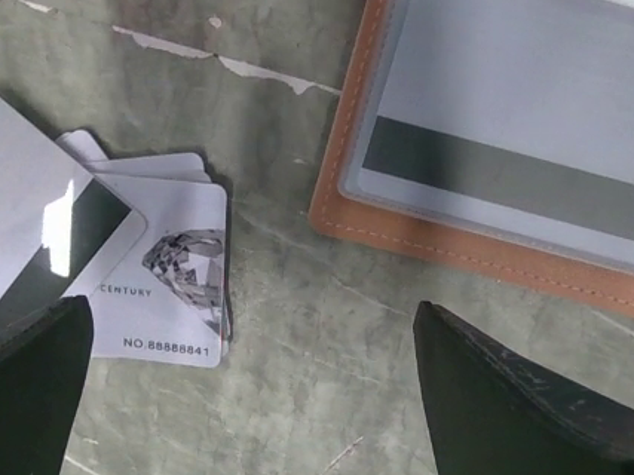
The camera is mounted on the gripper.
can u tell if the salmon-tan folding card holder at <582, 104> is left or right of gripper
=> right
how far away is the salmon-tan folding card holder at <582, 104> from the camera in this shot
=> 5.7 inches
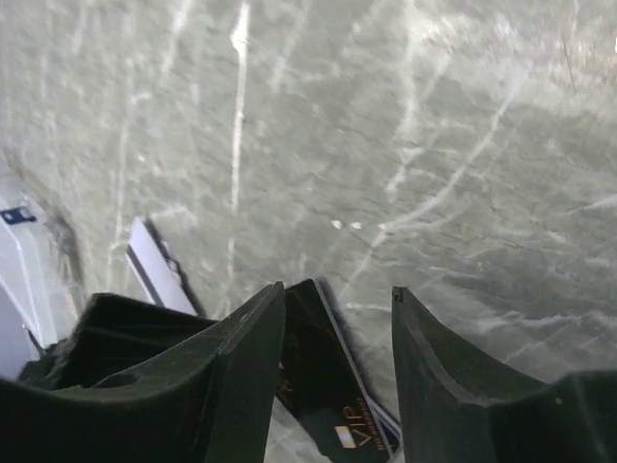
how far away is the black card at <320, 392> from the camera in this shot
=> 8.7 inches
